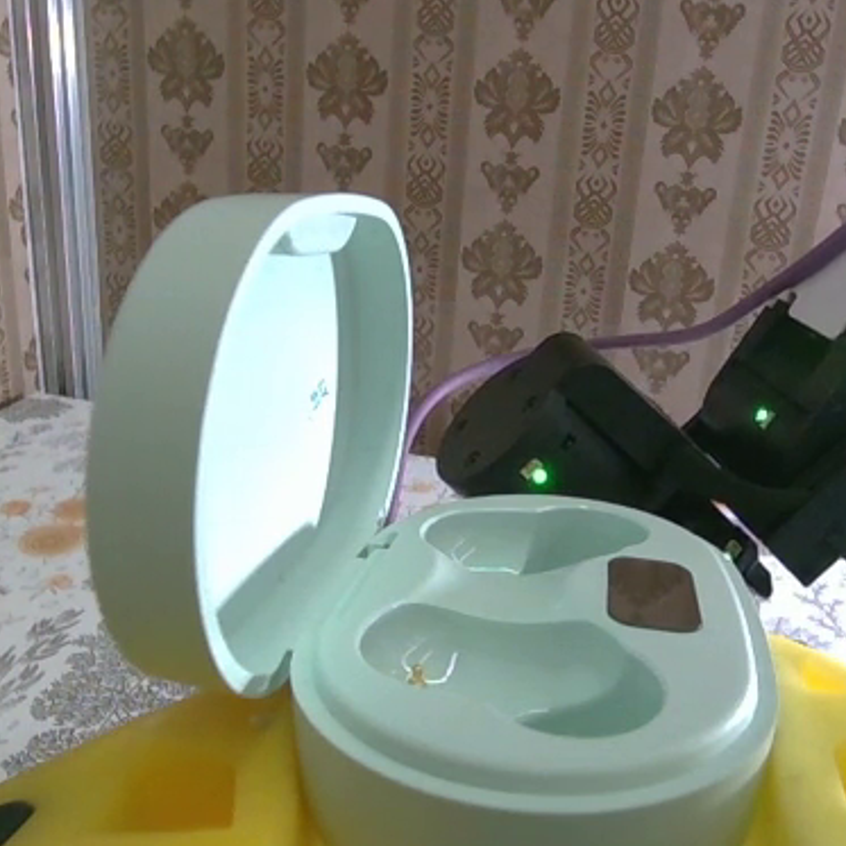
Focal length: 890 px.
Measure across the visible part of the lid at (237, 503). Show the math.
Real size ≈ 3.7 cm
Edges: (215, 687), (276, 196)
Apparent size = √((276 - 215)² + (687 - 196)²) = 495 px
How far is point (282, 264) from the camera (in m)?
0.081
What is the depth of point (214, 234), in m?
0.063
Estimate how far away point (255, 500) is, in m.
0.079
